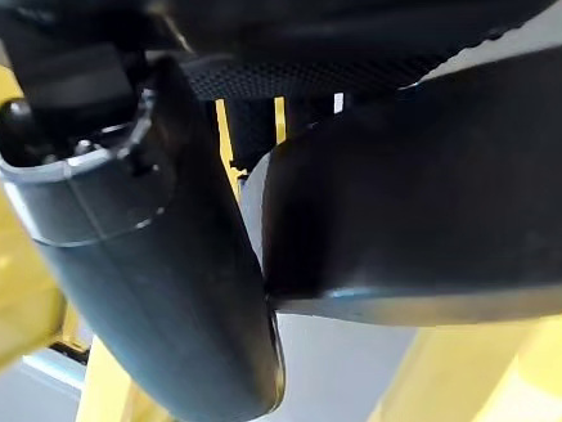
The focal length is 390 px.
Point x=169, y=187 is at a depth of sixty-four millimetres.
From the viewpoint of this photo, point x=144, y=284 is sixty-nine millimetres away.
From where the picture was taken, point x=516, y=73 is about sixty-nine millimetres away.
Point x=188, y=46 has a depth from the camera of sixty-three millimetres.
Point x=190, y=148 has a depth from the camera of sixty-six millimetres.
Measured point to point, point x=188, y=46 and point x=169, y=187 are twenty-two millimetres apart.
From where the picture was taken, point x=538, y=198 is about sixty-nine millimetres away.
